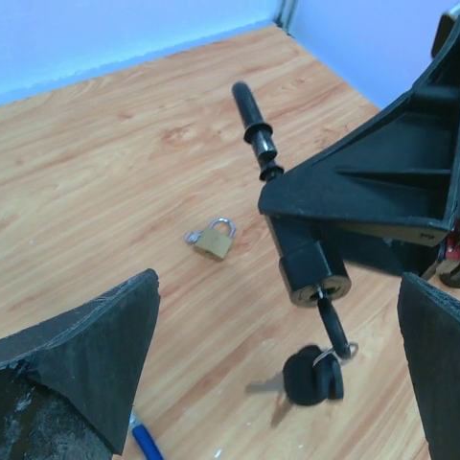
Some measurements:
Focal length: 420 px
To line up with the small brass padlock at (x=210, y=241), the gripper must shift left.
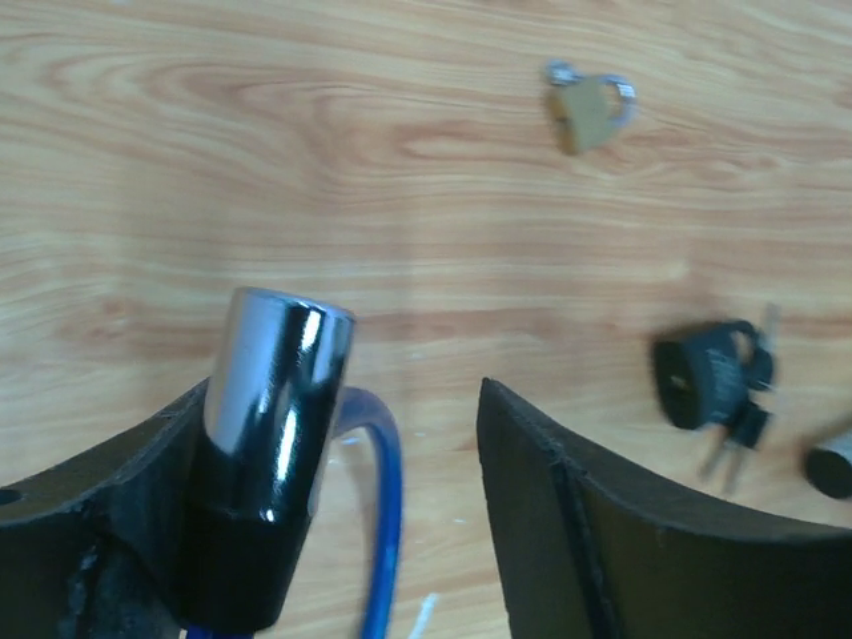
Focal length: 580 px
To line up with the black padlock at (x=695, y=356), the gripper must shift right.
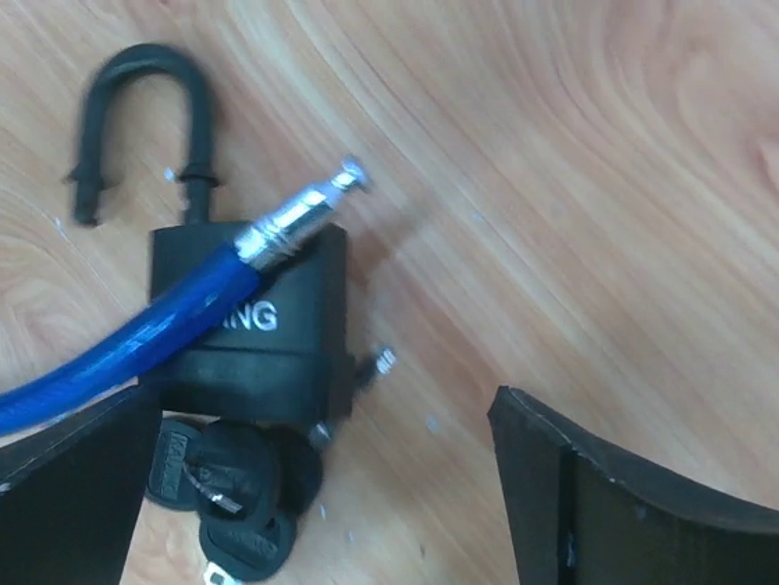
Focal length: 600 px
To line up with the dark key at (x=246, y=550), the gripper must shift left.
